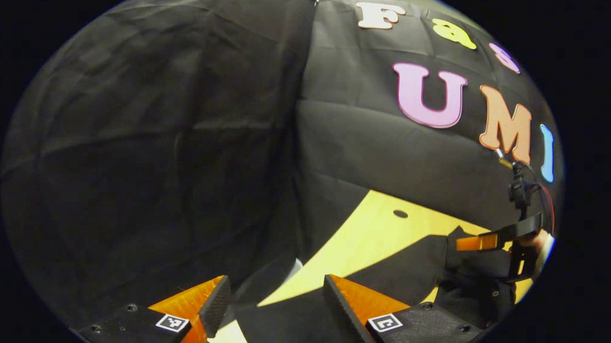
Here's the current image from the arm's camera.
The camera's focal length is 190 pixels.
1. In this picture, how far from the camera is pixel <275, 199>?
Approximately 75.7 cm
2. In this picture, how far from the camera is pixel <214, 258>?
Approximately 46.0 cm
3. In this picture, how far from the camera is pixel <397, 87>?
Approximately 63.2 cm
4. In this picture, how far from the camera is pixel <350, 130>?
Approximately 74.0 cm
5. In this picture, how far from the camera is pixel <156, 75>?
Approximately 23.5 cm
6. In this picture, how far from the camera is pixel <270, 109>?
Approximately 60.0 cm
